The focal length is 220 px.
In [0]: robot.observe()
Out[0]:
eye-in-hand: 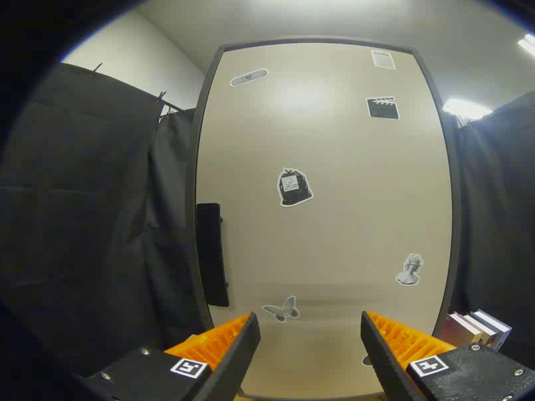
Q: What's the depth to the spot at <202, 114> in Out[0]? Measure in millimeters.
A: 293 millimetres
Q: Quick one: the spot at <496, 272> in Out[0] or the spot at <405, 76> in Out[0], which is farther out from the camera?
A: the spot at <496, 272> in Out[0]
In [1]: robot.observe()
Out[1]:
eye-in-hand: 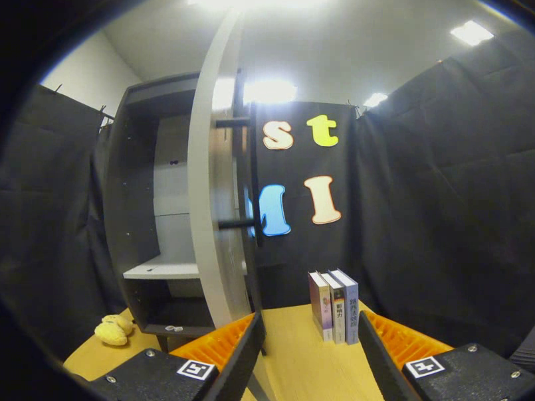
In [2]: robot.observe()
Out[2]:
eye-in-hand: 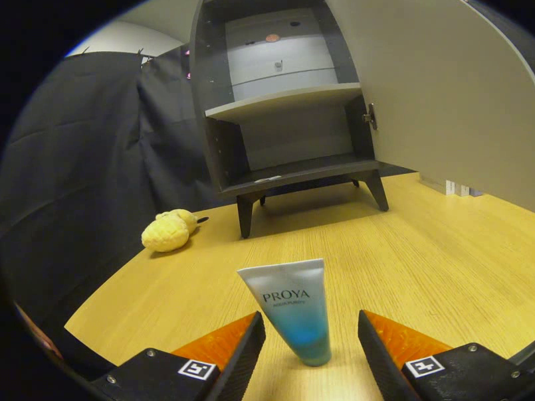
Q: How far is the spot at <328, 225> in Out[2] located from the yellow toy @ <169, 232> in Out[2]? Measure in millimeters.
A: 391 millimetres
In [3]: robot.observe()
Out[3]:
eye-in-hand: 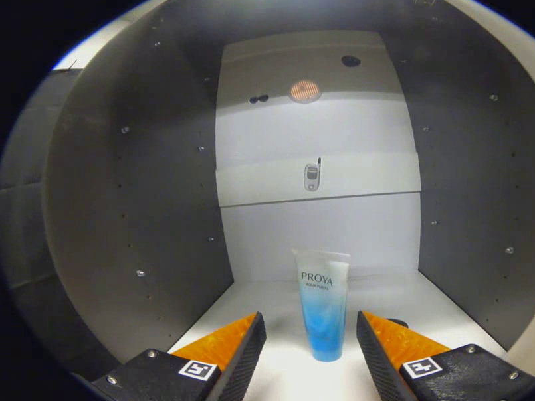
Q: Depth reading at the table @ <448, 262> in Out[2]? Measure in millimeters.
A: 205 millimetres
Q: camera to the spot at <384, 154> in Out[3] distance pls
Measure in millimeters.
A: 301 millimetres
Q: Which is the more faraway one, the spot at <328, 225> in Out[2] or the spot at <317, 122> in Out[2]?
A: the spot at <317, 122> in Out[2]
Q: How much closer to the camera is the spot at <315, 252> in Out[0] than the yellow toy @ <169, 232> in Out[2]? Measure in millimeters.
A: 268 millimetres
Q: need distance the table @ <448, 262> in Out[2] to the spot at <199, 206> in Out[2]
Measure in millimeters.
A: 969 millimetres
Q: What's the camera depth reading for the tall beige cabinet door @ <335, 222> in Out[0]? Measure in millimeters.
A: 242 millimetres
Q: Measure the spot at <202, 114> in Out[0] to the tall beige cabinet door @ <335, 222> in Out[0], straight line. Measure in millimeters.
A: 255 millimetres
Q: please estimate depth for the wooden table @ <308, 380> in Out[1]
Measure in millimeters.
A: 333 millimetres
